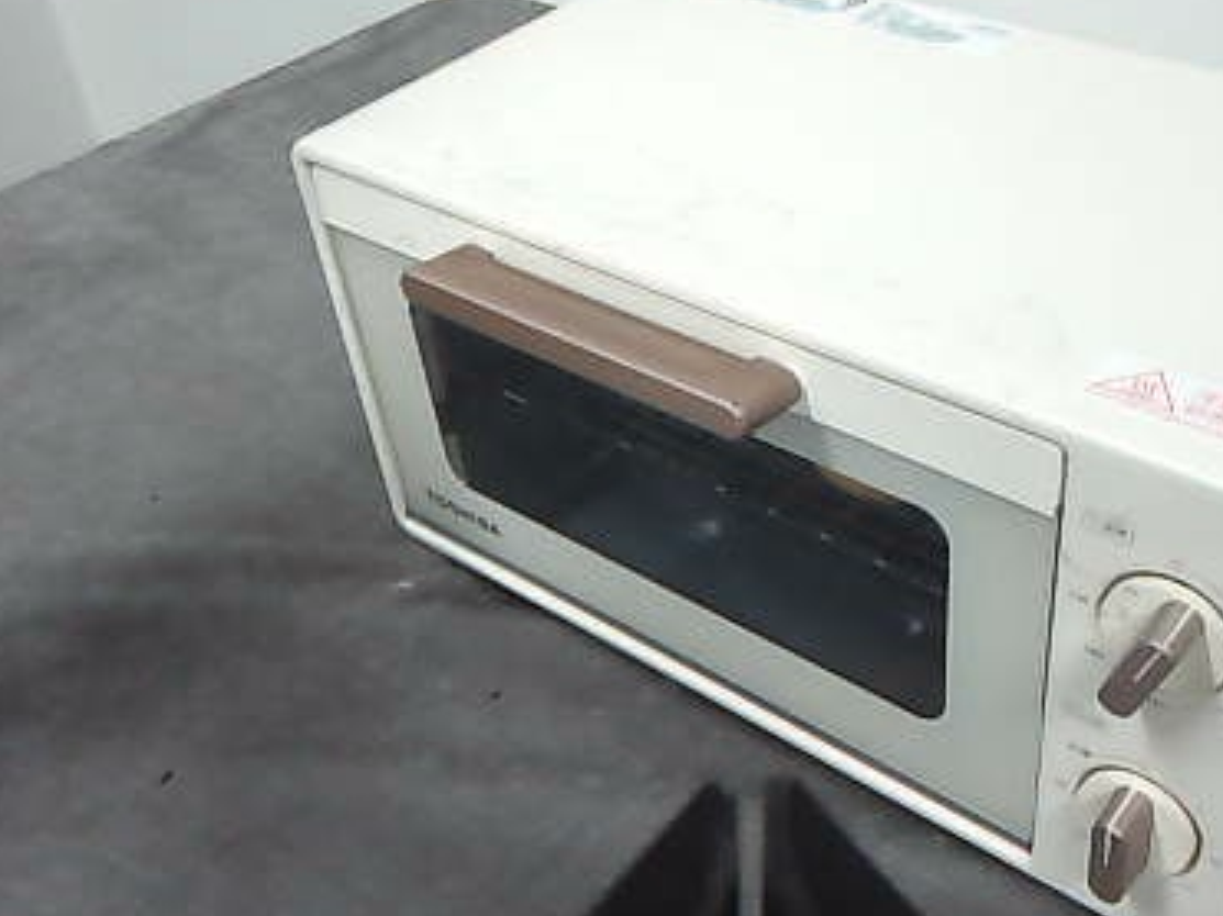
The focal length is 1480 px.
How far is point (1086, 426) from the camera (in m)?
0.363
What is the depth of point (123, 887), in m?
0.518
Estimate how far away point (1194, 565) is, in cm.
35.8
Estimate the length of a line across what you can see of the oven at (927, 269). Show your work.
True span ~ 26.9 cm
Endpoints: (696, 691), (1055, 39)
Span in pixels = sqrt((1055 - 696)**2 + (691 - 39)**2) = 744 px
